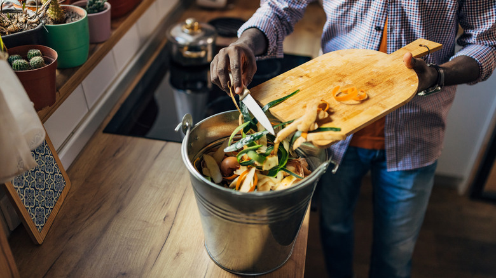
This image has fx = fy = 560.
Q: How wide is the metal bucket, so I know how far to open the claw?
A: 0.266 meters.
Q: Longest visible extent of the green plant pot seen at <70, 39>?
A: 0.140 meters.
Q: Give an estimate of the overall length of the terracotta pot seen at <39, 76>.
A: 0.127 meters.
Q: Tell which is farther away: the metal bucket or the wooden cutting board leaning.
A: The wooden cutting board leaning.
